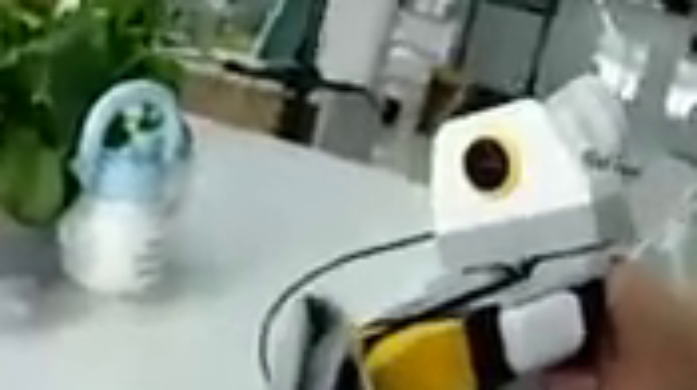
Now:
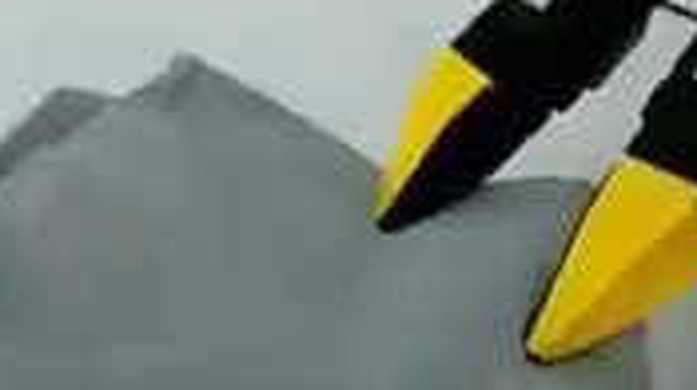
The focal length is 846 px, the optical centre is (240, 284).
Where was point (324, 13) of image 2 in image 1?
out of view
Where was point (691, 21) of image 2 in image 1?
out of view
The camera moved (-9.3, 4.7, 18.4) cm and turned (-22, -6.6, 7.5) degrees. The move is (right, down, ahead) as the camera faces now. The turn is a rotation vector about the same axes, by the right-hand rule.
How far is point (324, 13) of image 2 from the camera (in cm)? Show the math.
Same point in image 1: out of view, so can't triangulate
Estimated depth: about 36.1 cm
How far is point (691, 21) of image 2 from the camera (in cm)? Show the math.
Same point in image 1: out of view, so can't triangulate
Estimated depth: about 40.1 cm
